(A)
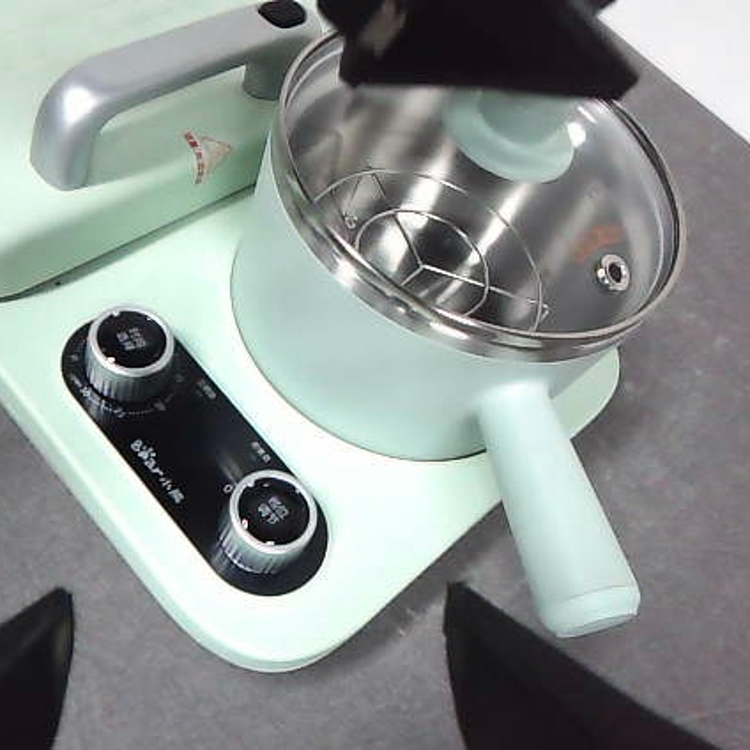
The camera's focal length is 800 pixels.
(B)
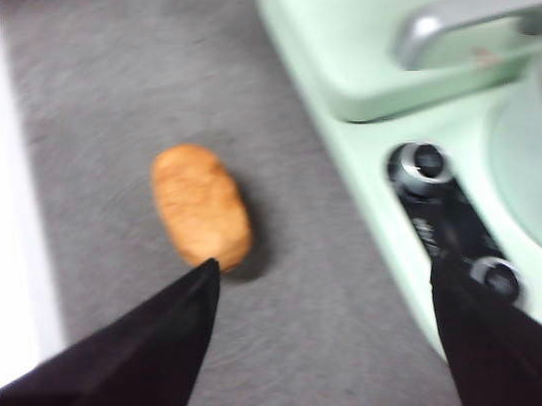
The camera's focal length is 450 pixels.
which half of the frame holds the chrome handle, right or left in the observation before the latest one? Left
